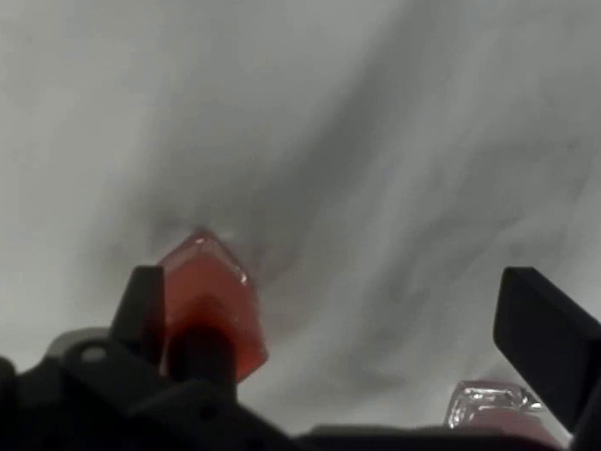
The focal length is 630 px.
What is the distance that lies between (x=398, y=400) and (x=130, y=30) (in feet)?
0.509

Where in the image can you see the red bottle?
(218, 294)

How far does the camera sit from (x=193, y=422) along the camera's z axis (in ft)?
0.292

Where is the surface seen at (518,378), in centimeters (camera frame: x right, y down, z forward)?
(7.5, 5.4, 23.7)

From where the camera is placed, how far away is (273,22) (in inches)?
6.91

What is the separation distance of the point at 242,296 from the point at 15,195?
7.5 cm

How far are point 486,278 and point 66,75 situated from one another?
0.148m

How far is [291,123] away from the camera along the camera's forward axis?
0.187 m

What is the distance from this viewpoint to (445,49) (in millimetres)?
187

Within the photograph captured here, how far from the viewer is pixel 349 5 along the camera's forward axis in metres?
0.178

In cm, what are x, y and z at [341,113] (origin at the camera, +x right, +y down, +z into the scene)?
(1.2, -3.3, 18.9)

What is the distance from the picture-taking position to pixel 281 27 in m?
0.177

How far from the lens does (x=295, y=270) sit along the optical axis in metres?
0.205

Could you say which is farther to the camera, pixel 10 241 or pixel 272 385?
pixel 272 385

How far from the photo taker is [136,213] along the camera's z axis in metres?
0.189

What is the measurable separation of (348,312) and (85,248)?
3.50 inches

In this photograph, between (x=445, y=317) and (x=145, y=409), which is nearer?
(x=145, y=409)
